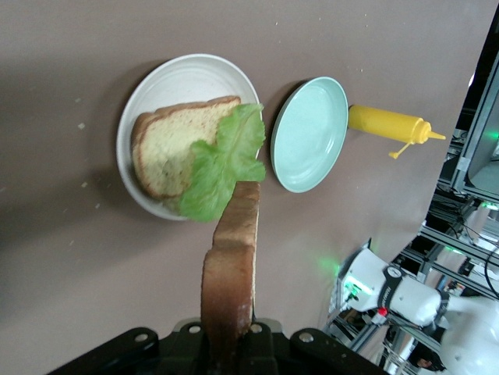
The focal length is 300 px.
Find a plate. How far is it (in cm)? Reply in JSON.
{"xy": [309, 132], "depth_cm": 55.0}
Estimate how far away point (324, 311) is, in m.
0.969
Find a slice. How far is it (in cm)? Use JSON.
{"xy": [164, 134], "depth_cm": 33.6}
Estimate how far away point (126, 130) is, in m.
0.316
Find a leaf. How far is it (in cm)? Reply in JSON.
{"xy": [228, 162], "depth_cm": 39.8}
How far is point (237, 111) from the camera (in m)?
0.393
